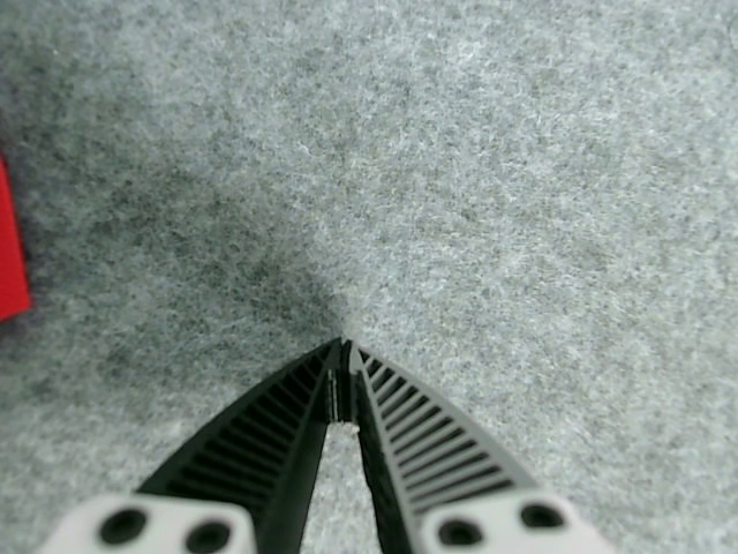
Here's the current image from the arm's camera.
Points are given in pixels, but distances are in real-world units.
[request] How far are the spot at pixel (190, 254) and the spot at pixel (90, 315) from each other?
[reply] 2.8 cm
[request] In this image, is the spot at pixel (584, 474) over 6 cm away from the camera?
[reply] yes
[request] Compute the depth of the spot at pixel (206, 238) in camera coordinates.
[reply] 13.3 cm
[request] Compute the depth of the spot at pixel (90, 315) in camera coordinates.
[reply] 13.0 cm
